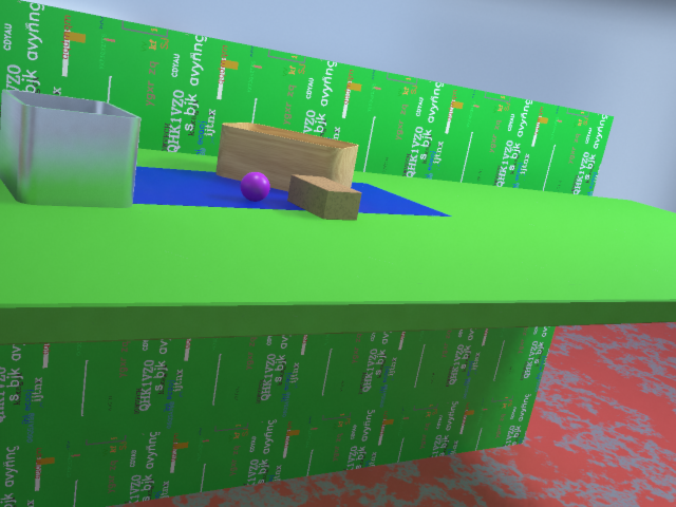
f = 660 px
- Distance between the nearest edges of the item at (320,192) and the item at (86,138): 23.8 centimeters
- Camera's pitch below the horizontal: 15 deg
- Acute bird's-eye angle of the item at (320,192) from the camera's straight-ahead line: 36 deg
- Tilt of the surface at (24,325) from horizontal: 90 deg
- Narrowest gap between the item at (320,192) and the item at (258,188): 4.0 centimeters
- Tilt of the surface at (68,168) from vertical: 0 deg
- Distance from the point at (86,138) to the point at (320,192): 30.1 centimeters
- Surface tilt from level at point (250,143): 90 deg
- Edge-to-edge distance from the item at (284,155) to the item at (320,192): 3.5 centimeters
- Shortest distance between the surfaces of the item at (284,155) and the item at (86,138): 22.4 centimeters
